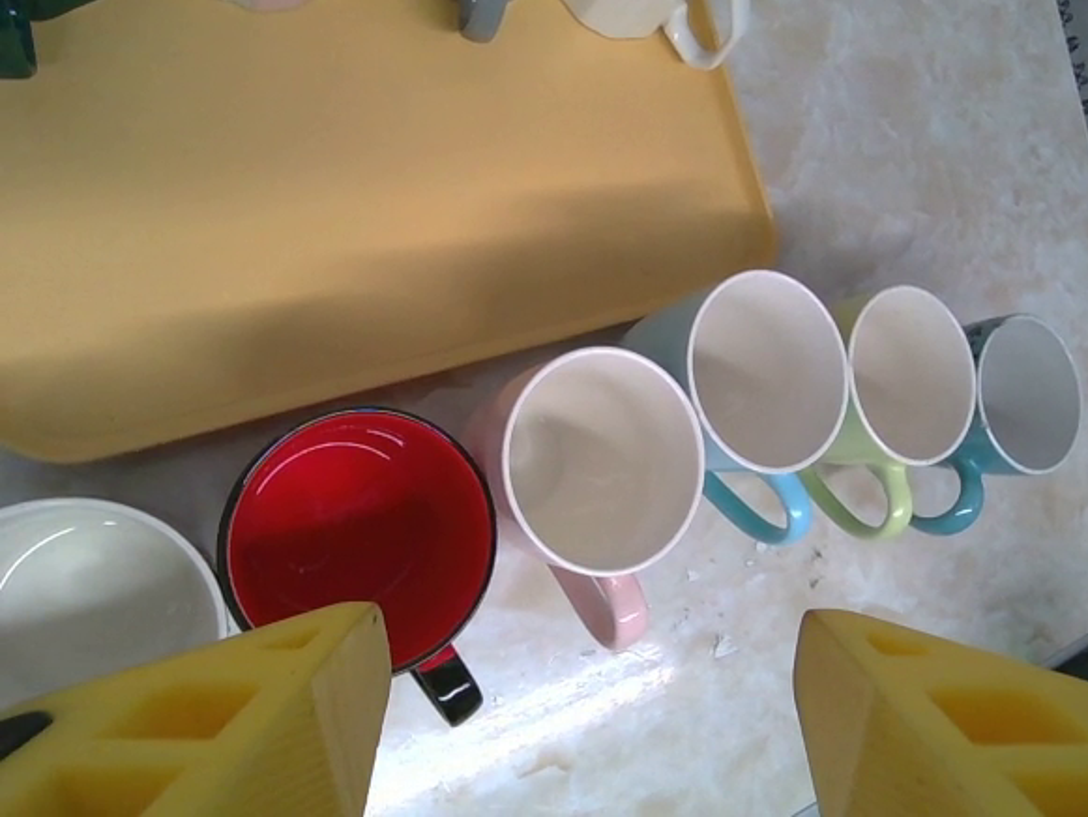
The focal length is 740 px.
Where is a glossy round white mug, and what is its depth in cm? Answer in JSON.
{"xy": [588, 443], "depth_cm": 34.4}
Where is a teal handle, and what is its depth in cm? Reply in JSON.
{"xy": [959, 518], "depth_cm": 36.2}
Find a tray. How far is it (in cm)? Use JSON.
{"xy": [326, 199], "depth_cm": 32.8}
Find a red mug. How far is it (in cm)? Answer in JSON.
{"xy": [364, 506], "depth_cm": 31.3}
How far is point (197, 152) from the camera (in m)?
0.307
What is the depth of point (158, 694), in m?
0.069
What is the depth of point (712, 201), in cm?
42.1
